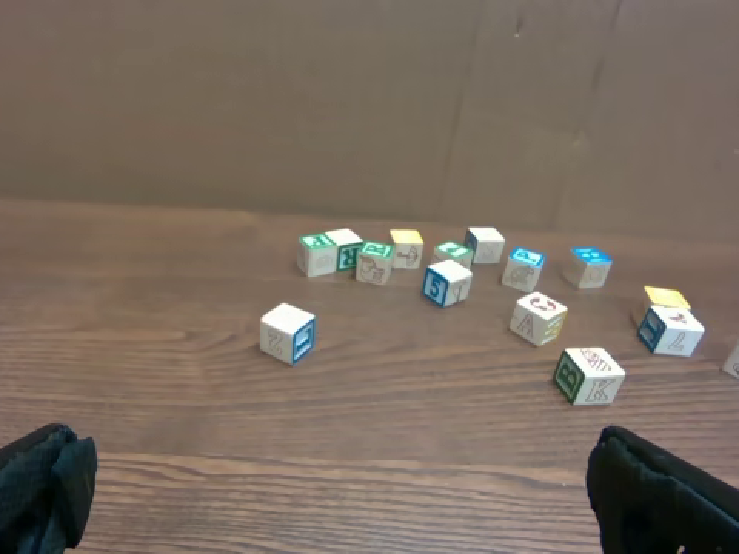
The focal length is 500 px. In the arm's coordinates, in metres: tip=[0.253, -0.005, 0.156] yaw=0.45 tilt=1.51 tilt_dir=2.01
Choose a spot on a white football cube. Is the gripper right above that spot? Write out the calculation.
White football cube: at (668, 331)
Where the gripper would land: below the picture
Error right in the picture ≈ 0.294 m
Error up in the picture ≈ 0.261 m
Picture right, in the arm's axes = (cos(yaw), sin(yaw)) = (cos(0.45), sin(0.45)) = (0.900, 0.435)
Picture up, in the arm's axes = (-sin(yaw), cos(yaw)) = (-0.435, 0.900)
Move = error right · picture right + error up · picture up = 0.294 · (0.900, 0.435) + 0.261 · (-0.435, 0.900) = (0.151, 0.363) m
Target = tip + move = (0.253, -0.005) + (0.151, 0.363) = (0.404, 0.358) m
Distance to move = √(0.151² + 0.363²) = 0.393 m
Lined up (within 0.02 m)? 0.393 ≥ 0.02, so no
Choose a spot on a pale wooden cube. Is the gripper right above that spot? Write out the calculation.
Pale wooden cube: at (590, 376)
Where the gripper would land: below the picture
Error right in the picture ≈ 0.195 m
Error up in the picture ≈ 0.195 m
Picture right, in the arm's axes = (cos(yaw), sin(yaw)) = (cos(0.45), sin(0.45)) = (0.900, 0.435)
Picture up, in the arm's axes = (-sin(yaw), cos(yaw)) = (-0.435, 0.900)
Move = error right · picture right + error up · picture up = 0.195 · (0.900, 0.435) + 0.195 · (-0.435, 0.900) = (0.091, 0.260) m
Target = tip + move = (0.253, -0.005) + (0.091, 0.260) = (0.344, 0.255) m
Distance to move = √(0.091² + 0.260²) = 0.275 m
Lined up (within 0.02 m)? 0.275 ≥ 0.02, so no
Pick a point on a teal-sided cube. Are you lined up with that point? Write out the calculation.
Teal-sided cube: at (347, 240)
Where the gripper would land: below the picture
Error right in the picture ≈ 0.036 m
Error up in the picture ≈ 0.377 m
Picture right, in the arm's axes = (cos(yaw), sin(yaw)) = (cos(0.45), sin(0.45)) = (0.900, 0.435)
Picture up, in the arm's axes = (-sin(yaw), cos(yaw)) = (-0.435, 0.900)
Move = error right · picture right + error up · picture up = 0.036 · (0.900, 0.435) + 0.377 · (-0.435, 0.900) = (-0.132, 0.355) m
Target = tip + move = (0.253, -0.005) + (-0.132, 0.355) = (0.121, 0.350) m
Distance to move = √((-0.132)² + 0.355²) = 0.379 m
Lined up (within 0.02 m)? 0.379 ≥ 0.02, so no
